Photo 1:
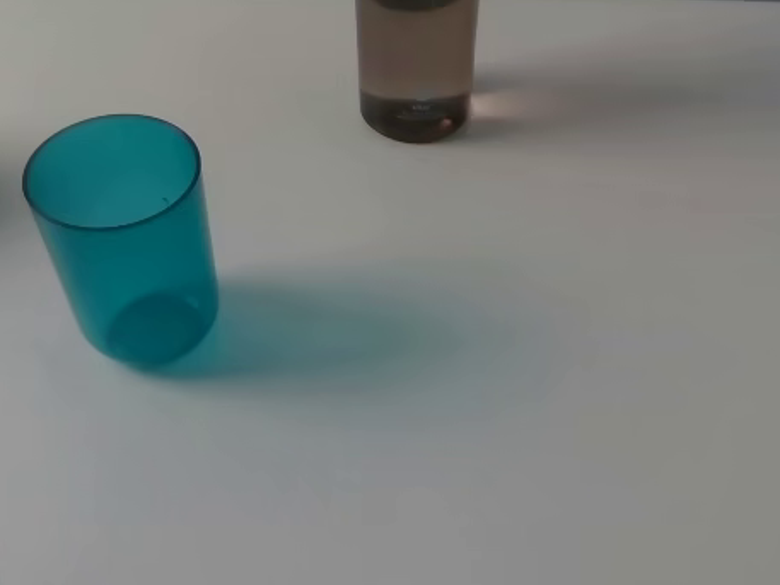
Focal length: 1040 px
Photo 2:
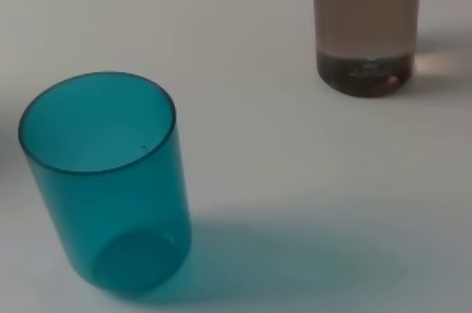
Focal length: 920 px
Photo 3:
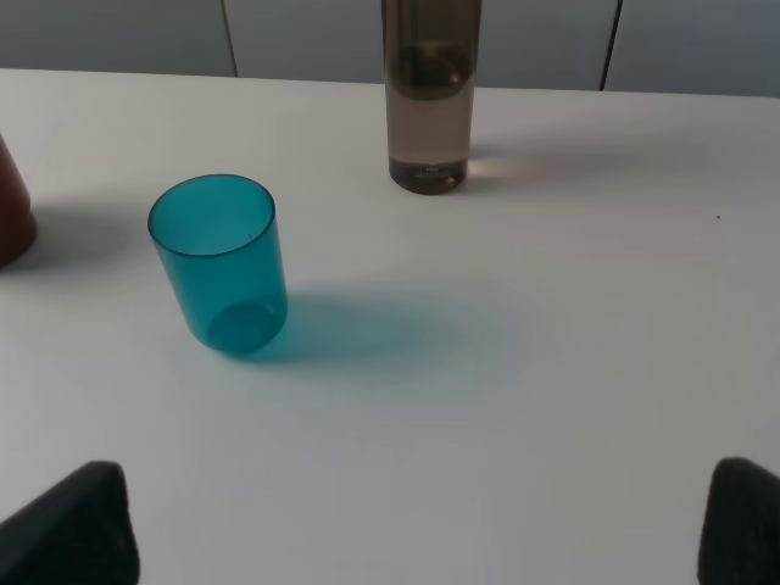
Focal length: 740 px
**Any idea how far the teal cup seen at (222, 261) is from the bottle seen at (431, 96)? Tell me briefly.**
approx 20.4 cm

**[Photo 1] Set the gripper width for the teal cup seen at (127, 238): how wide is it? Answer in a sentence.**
My estimate is 6.3 cm.

